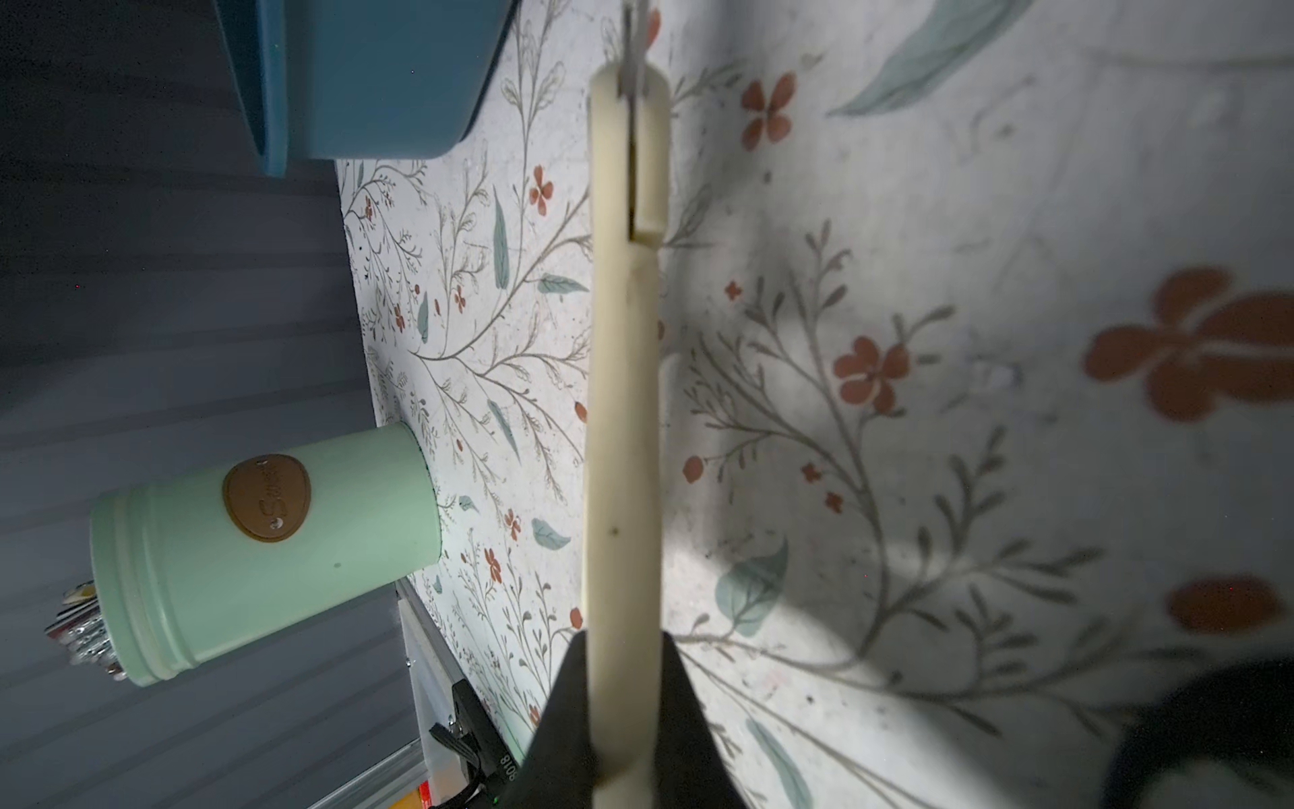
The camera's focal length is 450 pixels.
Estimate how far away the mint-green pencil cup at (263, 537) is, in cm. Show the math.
Real size ~ 9.4 cm
Opposite edges: (241, 462), (289, 625)
Apparent size = sqrt((289 - 241)**2 + (625 - 462)**2) = 170 px
Depth = focal length * real size / apparent size = 450 * 9.4 / 170 = 24.9 cm
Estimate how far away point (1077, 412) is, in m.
0.061
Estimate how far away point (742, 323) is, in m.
0.098
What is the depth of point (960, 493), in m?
0.073
